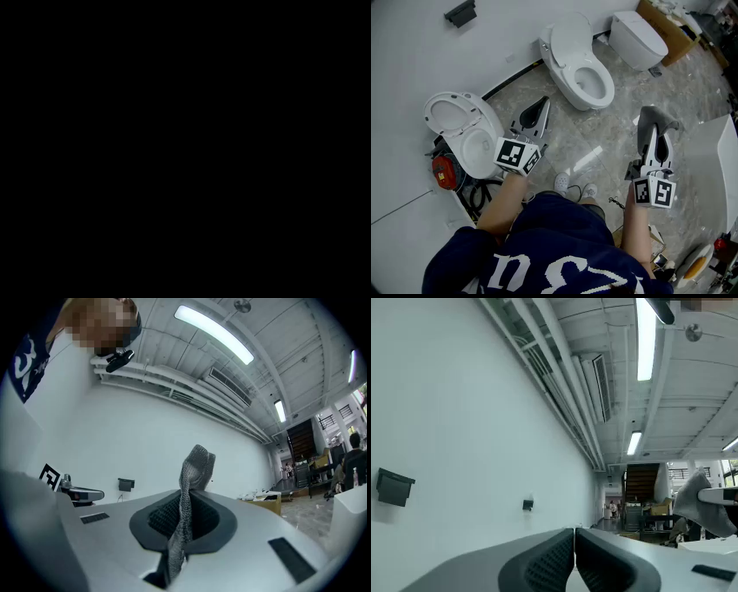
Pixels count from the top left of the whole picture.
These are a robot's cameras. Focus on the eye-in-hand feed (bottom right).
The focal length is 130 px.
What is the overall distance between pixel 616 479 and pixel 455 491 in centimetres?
453.2

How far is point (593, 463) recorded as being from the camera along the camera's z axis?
4329 millimetres

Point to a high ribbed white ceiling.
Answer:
[705, 391]

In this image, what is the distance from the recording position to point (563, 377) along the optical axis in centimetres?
168.9

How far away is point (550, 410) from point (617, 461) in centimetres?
319.9

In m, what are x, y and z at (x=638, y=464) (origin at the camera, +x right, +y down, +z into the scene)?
(2.928, 0.631, 4.032)

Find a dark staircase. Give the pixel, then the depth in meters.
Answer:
(641, 481), 3.829 meters

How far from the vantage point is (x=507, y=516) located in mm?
1088

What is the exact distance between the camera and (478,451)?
97.1 cm

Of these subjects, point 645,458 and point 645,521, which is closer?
point 645,521

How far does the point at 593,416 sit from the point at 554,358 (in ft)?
4.33

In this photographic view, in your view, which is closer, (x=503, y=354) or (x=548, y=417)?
(x=503, y=354)

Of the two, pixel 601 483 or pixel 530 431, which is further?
pixel 601 483

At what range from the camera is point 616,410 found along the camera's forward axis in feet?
8.39

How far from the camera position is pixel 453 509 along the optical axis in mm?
699

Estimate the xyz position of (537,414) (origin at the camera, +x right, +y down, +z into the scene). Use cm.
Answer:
(-23.0, -40.6, 180.0)

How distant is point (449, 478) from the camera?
2.409 ft

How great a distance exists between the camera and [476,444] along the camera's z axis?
0.96 m

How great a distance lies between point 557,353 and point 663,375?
1.50 metres
